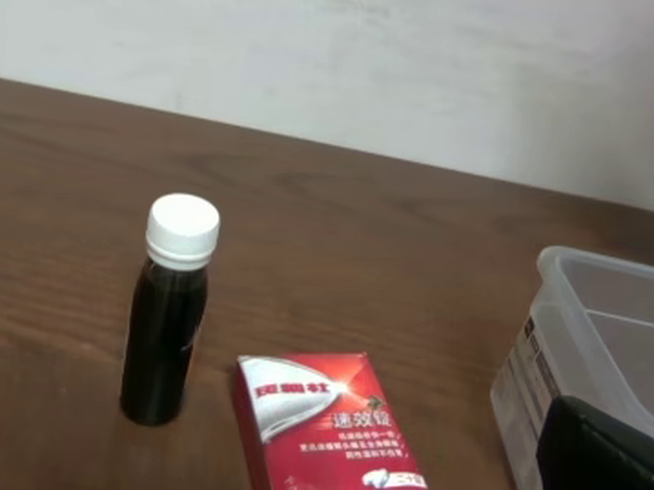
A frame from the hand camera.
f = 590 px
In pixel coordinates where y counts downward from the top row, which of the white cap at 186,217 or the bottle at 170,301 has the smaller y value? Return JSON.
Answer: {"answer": "the white cap"}
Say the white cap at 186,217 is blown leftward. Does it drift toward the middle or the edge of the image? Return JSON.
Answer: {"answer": "the edge"}
